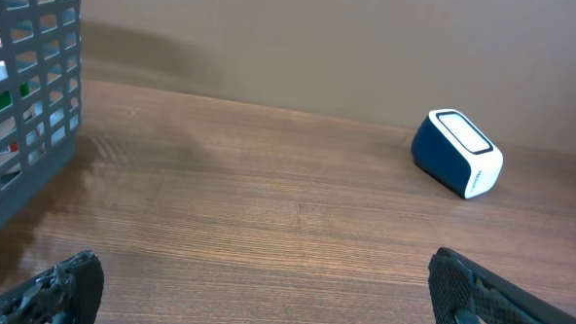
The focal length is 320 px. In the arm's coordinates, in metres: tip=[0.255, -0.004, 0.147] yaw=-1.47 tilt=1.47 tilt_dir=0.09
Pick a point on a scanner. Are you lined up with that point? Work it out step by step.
Scanner: pixel (457, 153)
Going straight down, the gripper lands: below the picture
Gap right in the picture: about 0.289 m
Gap up in the picture: about 0.315 m
Picture right, in the arm's axes = (cos(yaw), sin(yaw)) = (cos(-1.47), sin(-1.47)) = (0.101, -0.995)
Picture up, in the arm's axes = (-sin(yaw), cos(yaw)) = (0.995, 0.101)
Move = gap right * picture right + gap up * picture up = 0.289 * (0.101, -0.995) + 0.315 * (0.995, 0.101) = (0.343, -0.256) m
Target = tip + move = (0.255, -0.004) + (0.343, -0.256) = (0.598, -0.260) m
Distance to move = sqrt(0.343^2 + (-0.256)^2) = 0.428 m
Lined up (within 0.02 m)? 0.428 >= 0.02, so no
